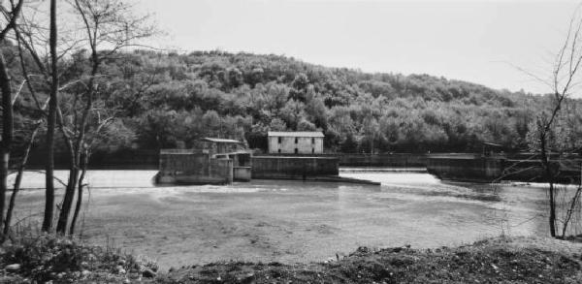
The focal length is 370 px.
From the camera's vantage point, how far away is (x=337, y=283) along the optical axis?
527 centimetres

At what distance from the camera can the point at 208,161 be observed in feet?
115

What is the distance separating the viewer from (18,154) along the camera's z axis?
130 feet

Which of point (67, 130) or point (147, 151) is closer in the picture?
point (67, 130)

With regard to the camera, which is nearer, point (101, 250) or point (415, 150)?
point (101, 250)

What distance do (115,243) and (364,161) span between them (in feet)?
126

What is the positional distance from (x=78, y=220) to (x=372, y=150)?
5607 centimetres

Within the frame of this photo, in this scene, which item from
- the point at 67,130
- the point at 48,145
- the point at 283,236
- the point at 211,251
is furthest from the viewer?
the point at 283,236

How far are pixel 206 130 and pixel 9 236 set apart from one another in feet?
183

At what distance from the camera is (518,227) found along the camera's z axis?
1652 cm

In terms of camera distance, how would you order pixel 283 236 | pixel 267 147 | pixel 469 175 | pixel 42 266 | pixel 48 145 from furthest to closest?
pixel 267 147, pixel 469 175, pixel 283 236, pixel 48 145, pixel 42 266

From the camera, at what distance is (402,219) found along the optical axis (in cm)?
1798

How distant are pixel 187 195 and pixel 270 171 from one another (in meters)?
15.3

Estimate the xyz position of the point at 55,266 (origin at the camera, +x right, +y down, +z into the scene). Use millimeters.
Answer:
(-3309, 1746, 5258)

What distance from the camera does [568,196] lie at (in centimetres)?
2647

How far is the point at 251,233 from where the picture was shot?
1446cm

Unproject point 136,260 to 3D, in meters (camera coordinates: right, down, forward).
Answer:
(-3.03, 2.32, 7.31)

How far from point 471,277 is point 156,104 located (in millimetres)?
68660

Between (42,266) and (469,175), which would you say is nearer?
(42,266)

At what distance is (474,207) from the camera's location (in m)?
21.9

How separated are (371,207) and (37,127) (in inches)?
709

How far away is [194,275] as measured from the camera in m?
5.52

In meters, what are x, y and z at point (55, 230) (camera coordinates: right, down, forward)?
(-4.83, 1.81, 7.68)
